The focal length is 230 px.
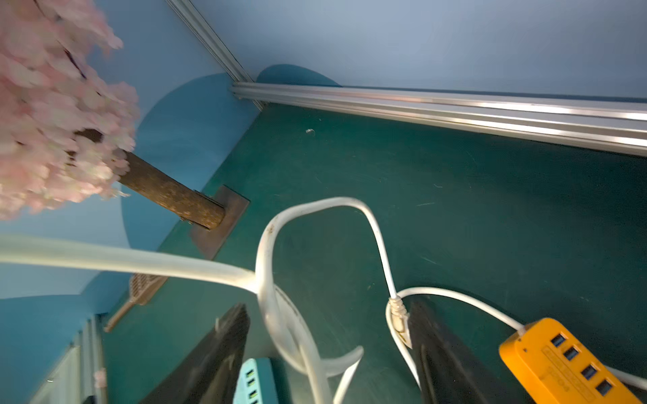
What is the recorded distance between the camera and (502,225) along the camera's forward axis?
0.277 meters

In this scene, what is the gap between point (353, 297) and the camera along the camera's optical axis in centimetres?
31.8

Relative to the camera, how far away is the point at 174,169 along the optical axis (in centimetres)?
64.5

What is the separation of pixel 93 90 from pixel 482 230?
571 millimetres

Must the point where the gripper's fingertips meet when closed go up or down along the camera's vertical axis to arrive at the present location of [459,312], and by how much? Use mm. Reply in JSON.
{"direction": "down", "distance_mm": 78}

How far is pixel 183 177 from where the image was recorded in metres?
0.666

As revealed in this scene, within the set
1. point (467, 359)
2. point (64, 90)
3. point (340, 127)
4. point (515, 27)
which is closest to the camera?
point (467, 359)

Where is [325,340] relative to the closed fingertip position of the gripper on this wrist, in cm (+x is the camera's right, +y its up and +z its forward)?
(0.1, -14.0, 21.4)

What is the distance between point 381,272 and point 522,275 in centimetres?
15.3

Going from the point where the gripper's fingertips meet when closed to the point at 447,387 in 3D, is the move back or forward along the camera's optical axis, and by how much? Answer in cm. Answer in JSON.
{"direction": "back", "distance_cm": 2.1}

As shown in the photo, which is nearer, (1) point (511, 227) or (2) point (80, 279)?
(1) point (511, 227)

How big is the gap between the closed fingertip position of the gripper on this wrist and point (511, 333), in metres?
0.248

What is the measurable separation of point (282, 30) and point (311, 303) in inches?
18.73

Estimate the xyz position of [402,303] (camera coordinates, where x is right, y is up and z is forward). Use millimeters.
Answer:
(98, -131, 282)

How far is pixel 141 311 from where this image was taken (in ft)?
1.718

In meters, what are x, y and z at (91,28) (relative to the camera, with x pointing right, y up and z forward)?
(-0.348, 0.225, 0.338)

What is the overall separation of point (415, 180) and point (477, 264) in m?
0.139

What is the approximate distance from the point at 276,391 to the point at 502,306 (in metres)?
0.300

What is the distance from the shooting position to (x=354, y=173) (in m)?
0.426

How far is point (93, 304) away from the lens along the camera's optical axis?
0.615m

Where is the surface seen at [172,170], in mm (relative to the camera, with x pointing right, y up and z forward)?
(-430, 52, 642)

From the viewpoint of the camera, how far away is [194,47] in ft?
2.000

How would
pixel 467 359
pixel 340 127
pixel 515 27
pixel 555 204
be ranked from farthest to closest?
pixel 340 127 > pixel 555 204 > pixel 515 27 > pixel 467 359

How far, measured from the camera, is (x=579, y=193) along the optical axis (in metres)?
0.257

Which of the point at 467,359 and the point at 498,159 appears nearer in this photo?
the point at 467,359

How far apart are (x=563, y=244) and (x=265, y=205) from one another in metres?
0.467

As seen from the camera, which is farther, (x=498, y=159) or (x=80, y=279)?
(x=80, y=279)
